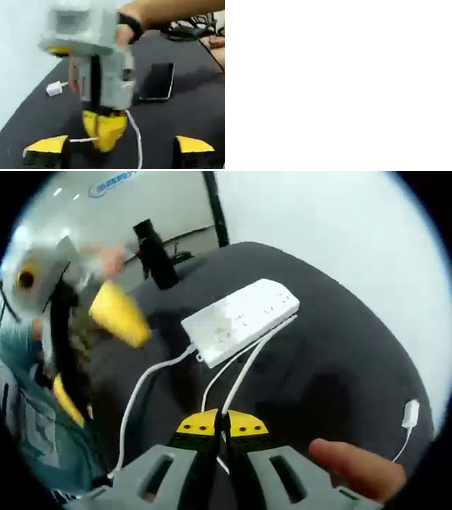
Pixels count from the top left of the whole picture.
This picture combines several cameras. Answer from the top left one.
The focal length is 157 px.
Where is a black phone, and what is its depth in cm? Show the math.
Location: (157, 81)
Edges: (143, 82), (172, 82)
Size in pixels = 172 − 143 = 29 px
True size ≈ 7.9 cm
Depth = focal length × true size / size in pixels = 157 × 7.9 / 29 = 42.8 cm
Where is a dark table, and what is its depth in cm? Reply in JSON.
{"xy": [204, 112], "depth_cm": 27.2}
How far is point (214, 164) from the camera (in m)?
0.060
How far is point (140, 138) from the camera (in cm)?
27.2
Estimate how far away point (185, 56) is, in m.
0.494
